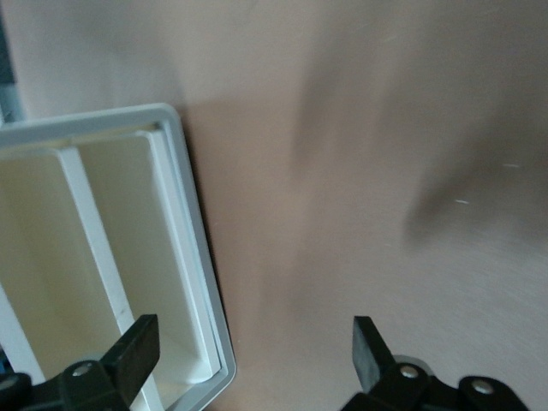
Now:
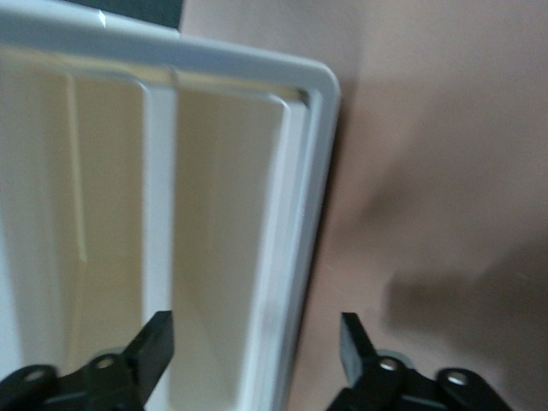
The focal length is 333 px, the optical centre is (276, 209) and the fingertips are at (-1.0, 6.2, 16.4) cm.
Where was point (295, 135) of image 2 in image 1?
[161, 151]
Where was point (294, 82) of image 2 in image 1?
[147, 120]
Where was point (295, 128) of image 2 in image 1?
[160, 147]
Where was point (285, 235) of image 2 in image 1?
[180, 218]
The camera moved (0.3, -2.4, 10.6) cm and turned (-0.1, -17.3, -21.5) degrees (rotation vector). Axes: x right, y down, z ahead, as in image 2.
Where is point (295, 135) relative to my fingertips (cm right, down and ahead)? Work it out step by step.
Match in image 1: (161, 151)
Lens distortion: small
With the camera's turn undone = (161, 151) rotated by (0.1, 17.3, 21.5) degrees = (291, 135)
Shift in x = 291 - 295 = -4 px, too small to triangulate
Depth by eye ≈ 17.8 cm
Right of the camera = (x - centre x) × depth / focal length = (295 - 276) × 17.8 / 333 = 1.0 cm
Down from the camera = (y - centre y) × depth / focal length = (135 - 209) × 17.8 / 333 = -4.0 cm
From the fingertips = (right, down, depth) - fingertips = (1.0, -4.0, 17.8) - (-1.0, 6.2, 16.4) = (2.0, -10.2, 1.4) cm
If I closed now, would that point be between the fingertips? no
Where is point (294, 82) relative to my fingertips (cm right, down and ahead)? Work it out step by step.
Match in image 1: (147, 120)
Lens distortion: small
With the camera's turn undone = (147, 120) rotated by (0.1, 17.3, 21.5) degrees = (290, 103)
Shift in y = 103 - 82 = 21 px
Pixels from centre = 103 - 209 = -106 px
Depth = (focal length × move down - pixels from centre × move ahead) / shift = (333 × (-2.4) - (-106) × 10.6) / 21 = (-799.2 - (-1123.6)) / 21 = 324.4 / 21 = 15.4 cm
Right of the camera = (x - centre x) × depth / focal length = (294 - 276) × 15.4 / 333 = 0.8 cm
Down from the camera = (y - centre y) × depth / focal length = (82 - 209) × 15.4 / 333 = -5.9 cm
From the fingertips = (right, down, depth) - fingertips = (0.8, -5.9, 15.4) - (-1.0, 6.2, 16.4) = (1.8, -12.1, -1.0) cm
If I closed now, would that point be between the fingertips? no
